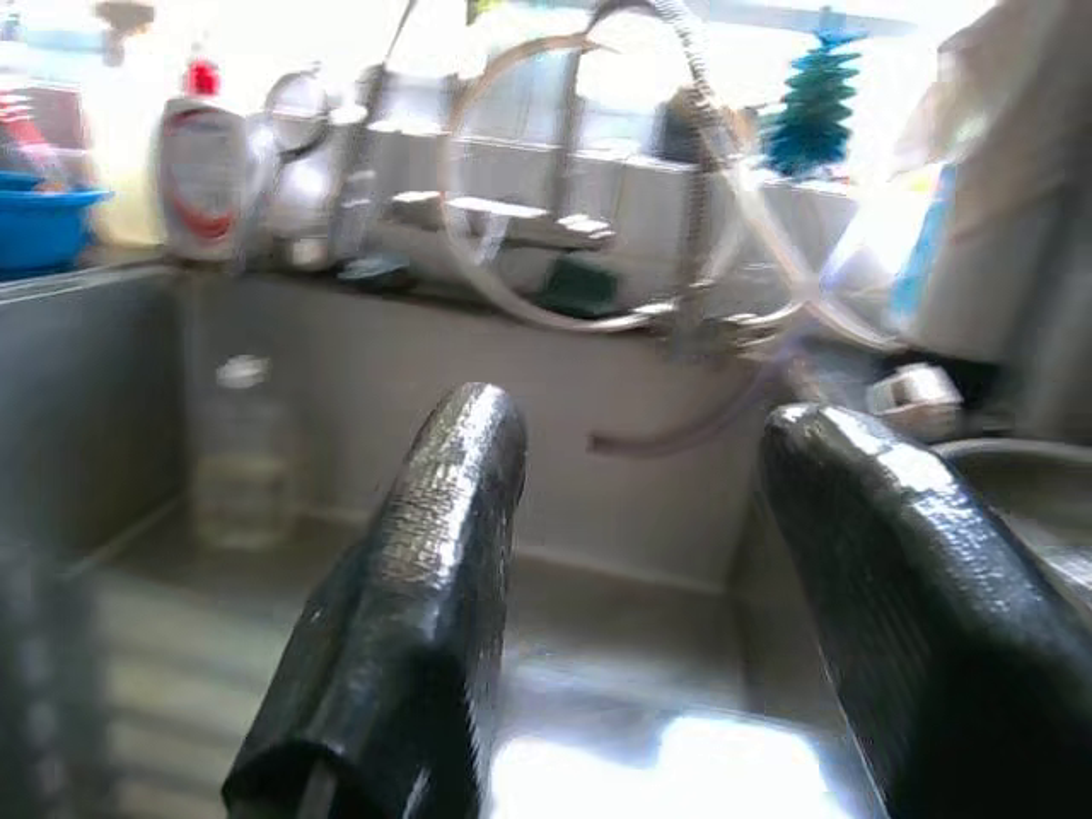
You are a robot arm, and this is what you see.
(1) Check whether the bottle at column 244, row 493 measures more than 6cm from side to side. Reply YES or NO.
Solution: YES
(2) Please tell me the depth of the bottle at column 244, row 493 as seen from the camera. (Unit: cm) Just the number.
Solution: 57.3
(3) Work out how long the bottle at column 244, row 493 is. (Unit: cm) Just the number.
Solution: 16.8
